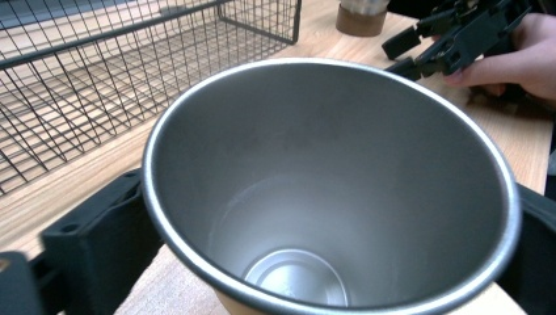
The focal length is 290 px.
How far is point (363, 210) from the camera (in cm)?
12.2
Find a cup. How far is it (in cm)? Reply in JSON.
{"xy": [328, 190], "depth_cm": 13.0}
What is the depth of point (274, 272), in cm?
15.1
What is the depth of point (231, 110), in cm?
9.4
